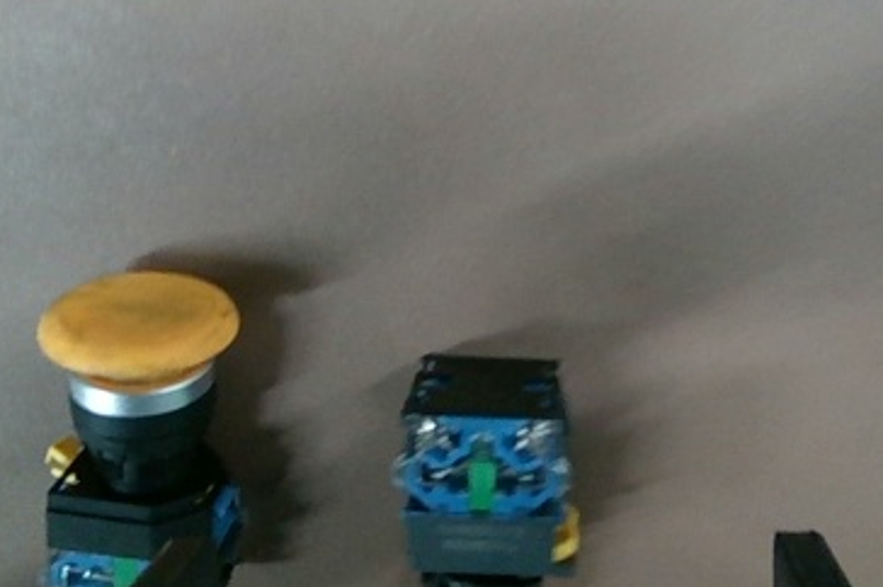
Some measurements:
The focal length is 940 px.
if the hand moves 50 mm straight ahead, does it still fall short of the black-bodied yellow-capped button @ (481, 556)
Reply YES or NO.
NO
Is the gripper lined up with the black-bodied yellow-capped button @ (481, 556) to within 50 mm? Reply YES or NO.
YES
